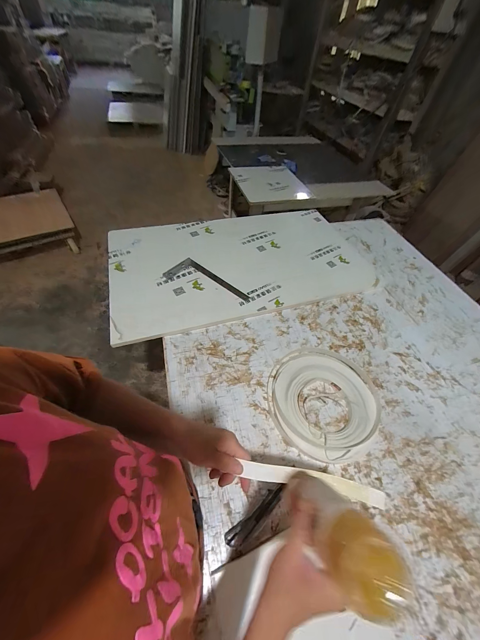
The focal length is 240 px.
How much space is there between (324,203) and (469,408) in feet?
6.118

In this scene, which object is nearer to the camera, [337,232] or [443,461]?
[443,461]

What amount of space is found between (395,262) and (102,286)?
2.094 m

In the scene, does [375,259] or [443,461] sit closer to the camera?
[443,461]

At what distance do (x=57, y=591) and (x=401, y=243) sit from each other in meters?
1.438

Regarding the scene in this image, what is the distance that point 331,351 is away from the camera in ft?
2.278

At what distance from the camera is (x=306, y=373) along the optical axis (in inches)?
25.40

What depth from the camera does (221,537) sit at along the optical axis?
0.450 m

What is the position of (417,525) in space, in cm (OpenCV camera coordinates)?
(36.5, 42.1, 48.2)

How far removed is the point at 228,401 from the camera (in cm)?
60.5

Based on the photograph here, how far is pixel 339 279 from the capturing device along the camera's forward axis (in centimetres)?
91.3

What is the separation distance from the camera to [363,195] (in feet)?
6.770

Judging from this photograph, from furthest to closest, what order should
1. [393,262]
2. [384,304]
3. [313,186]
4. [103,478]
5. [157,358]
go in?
[313,186], [157,358], [393,262], [384,304], [103,478]

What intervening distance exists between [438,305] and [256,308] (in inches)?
28.09

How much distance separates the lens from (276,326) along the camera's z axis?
29.72 inches

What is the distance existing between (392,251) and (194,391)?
1.067m

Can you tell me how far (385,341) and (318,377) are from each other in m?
0.293

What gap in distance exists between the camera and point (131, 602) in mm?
181

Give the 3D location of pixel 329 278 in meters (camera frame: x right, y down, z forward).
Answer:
(0.349, -0.161, 0.918)

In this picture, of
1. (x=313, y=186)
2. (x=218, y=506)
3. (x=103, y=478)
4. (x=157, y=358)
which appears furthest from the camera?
(x=313, y=186)

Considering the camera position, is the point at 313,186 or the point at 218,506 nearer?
the point at 218,506

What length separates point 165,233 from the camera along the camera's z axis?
1037mm

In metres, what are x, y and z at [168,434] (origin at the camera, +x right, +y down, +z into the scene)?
(-0.105, 0.167, 0.343)
